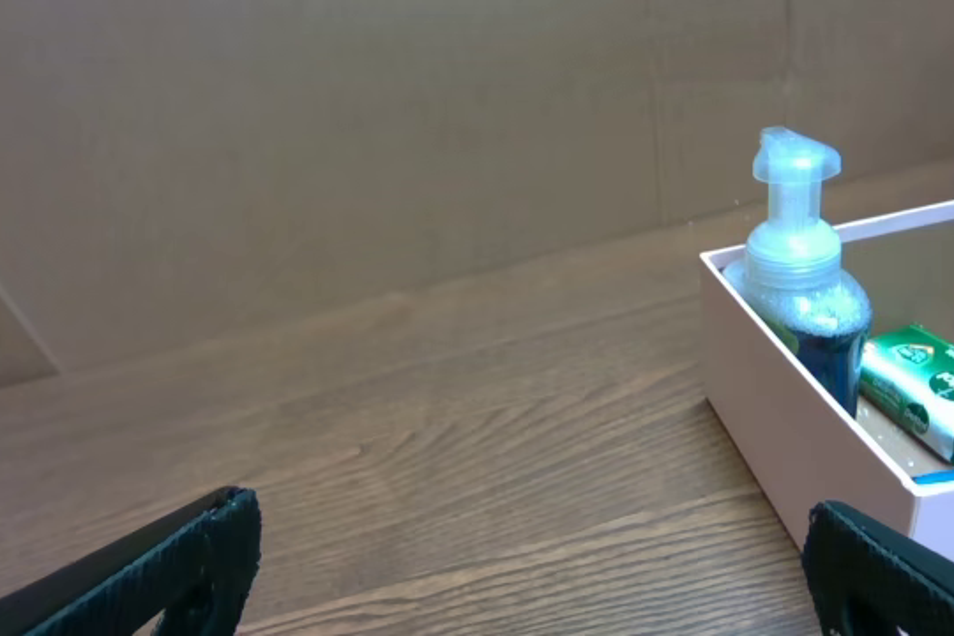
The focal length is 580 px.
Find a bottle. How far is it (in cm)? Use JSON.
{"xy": [788, 280], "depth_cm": 26.1}
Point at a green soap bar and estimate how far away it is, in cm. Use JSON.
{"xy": [949, 396], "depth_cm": 29.4}
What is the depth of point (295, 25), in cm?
48.2
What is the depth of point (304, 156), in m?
0.533
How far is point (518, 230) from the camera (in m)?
0.603
